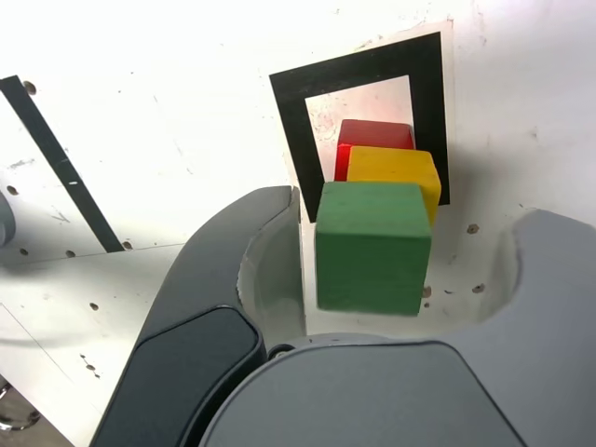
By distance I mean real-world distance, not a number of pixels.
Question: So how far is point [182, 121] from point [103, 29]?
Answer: 7cm

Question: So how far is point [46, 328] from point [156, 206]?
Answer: 25cm

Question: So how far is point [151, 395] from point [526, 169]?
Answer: 24cm

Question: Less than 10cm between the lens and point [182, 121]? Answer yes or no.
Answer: no

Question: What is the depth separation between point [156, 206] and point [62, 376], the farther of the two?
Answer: 17cm

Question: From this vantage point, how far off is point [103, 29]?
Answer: 22cm

